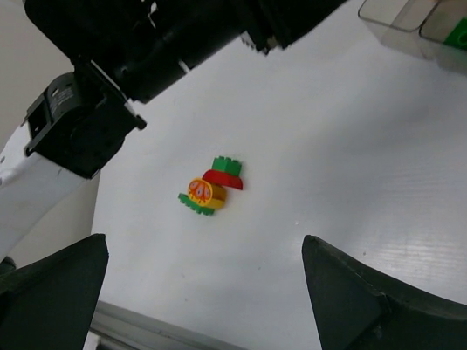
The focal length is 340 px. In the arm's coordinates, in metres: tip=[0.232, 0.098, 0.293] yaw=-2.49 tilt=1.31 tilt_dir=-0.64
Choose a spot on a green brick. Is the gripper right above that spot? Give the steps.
Green brick: at (206, 211)
Where the gripper would land: (419, 281)
Gap right in the image ≈ -0.284 m
Gap up in the image ≈ 0.124 m
Image right, in the arm's axes = (cos(yaw), sin(yaw)) = (cos(-2.49), sin(-2.49)) = (-0.795, -0.606)
Image up, in the arm's axes = (-sin(yaw), cos(yaw)) = (0.606, -0.795)
Move = gap right * image right + gap up * image up = -0.284 * (-0.795, -0.606) + 0.124 * (0.606, -0.795) = (0.301, 0.074) m
Target = tip + move = (0.232, 0.098) + (0.301, 0.074) = (0.533, 0.172) m
Distance to move = sqrt(0.301^2 + 0.074^2) = 0.310 m
Lined up (within 0.02 m)? 0.310 >= 0.02, so no
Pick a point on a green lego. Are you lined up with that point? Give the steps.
Green lego: at (225, 165)
Where the gripper would land: (419, 281)
Gap right in the image ≈ -0.226 m
Gap up in the image ≈ 0.181 m
Image right, in the arm's axes = (cos(yaw), sin(yaw)) = (cos(-2.49), sin(-2.49)) = (-0.795, -0.606)
Image up, in the arm's axes = (-sin(yaw), cos(yaw)) = (0.606, -0.795)
Move = gap right * image right + gap up * image up = -0.226 * (-0.795, -0.606) + 0.181 * (0.606, -0.795) = (0.289, -0.007) m
Target = tip + move = (0.232, 0.098) + (0.289, -0.007) = (0.521, 0.091) m
Distance to move = sqrt(0.289^2 + (-0.007)^2) = 0.289 m
Lined up (within 0.02 m)? 0.289 >= 0.02, so no
